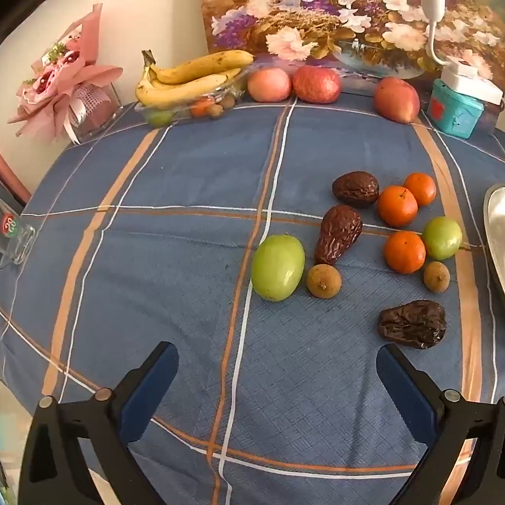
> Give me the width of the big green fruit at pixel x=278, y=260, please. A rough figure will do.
about 4 cm
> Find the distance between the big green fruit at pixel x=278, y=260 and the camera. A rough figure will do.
about 16 cm
